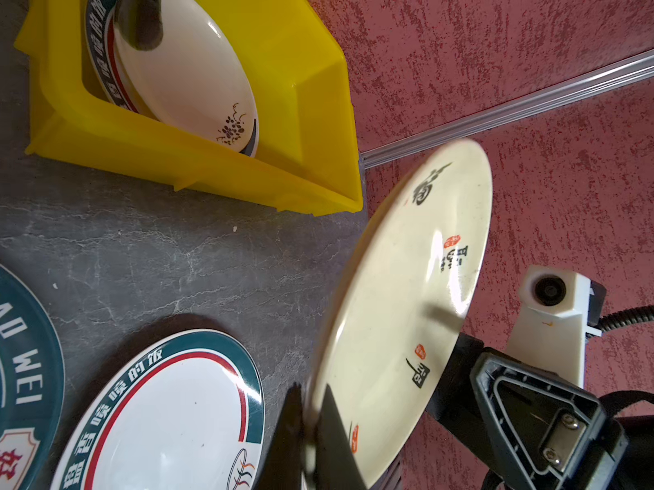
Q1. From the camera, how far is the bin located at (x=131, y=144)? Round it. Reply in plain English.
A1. Roughly 0.15 m from the viewpoint.

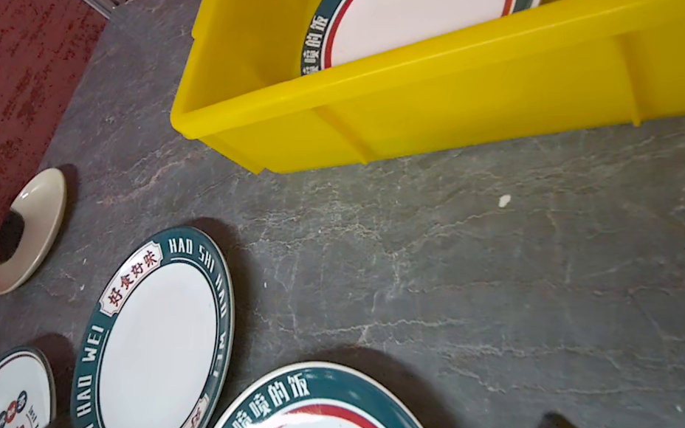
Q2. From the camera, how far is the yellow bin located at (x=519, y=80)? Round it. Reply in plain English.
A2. Roughly 0.24 m from the viewpoint.

